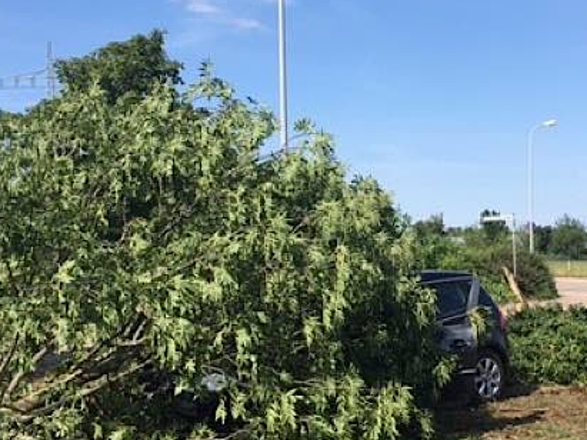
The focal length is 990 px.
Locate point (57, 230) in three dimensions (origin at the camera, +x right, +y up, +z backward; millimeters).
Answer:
(-1695, -82, -7299)

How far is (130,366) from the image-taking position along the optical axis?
309 inches

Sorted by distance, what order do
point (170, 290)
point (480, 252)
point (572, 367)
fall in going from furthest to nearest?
point (480, 252), point (572, 367), point (170, 290)

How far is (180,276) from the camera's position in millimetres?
7005

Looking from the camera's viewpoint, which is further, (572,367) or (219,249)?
(572,367)

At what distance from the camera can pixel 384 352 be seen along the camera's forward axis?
8.41m

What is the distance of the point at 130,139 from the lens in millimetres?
8055

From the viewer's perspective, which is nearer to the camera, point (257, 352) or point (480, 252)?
point (257, 352)

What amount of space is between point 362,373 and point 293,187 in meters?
1.66

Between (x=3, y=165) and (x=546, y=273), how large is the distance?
1319 inches

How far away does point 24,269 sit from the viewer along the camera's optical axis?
7438 mm

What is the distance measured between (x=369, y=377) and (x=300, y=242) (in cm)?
155

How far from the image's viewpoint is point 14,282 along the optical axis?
295 inches

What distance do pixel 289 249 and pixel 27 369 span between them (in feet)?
6.77

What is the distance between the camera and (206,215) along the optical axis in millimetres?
7851

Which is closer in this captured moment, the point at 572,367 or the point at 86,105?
the point at 86,105

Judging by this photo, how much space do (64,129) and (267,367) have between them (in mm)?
2642

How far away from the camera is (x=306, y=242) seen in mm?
7600

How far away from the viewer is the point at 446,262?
1007 inches

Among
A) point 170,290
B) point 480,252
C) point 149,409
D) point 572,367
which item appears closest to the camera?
point 170,290

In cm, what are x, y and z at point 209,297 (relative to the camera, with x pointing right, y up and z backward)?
(-57, -53, -673)

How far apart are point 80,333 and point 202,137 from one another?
2027mm

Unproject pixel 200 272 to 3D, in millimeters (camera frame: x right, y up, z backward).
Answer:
(-662, -376, -7144)
